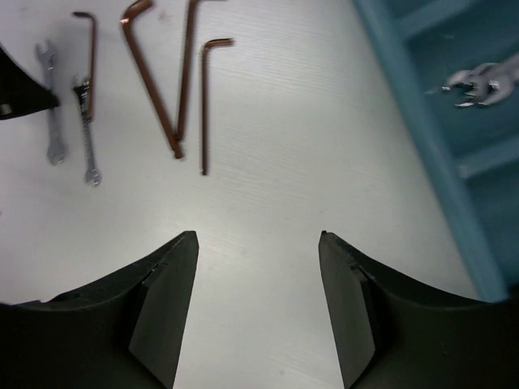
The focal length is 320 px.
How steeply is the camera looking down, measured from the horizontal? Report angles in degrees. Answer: 74 deg
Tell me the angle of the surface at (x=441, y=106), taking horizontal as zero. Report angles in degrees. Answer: 1 deg
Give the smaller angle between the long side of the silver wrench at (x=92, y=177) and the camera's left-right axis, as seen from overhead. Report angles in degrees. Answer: 85 deg
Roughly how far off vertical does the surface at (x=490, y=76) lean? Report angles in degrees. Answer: 89 deg
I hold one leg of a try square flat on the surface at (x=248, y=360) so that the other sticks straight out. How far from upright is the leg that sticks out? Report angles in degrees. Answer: 0 deg
